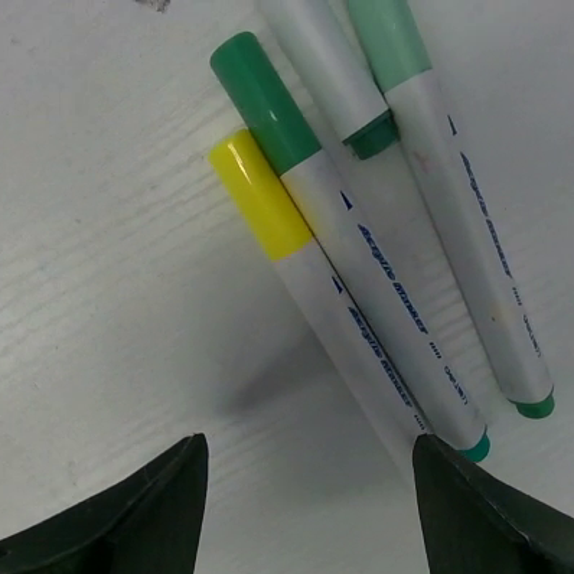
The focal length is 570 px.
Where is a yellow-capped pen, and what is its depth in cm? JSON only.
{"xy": [260, 195], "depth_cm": 13.5}
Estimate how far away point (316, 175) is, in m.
0.135
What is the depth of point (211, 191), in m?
0.144
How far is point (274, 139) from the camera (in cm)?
13.0
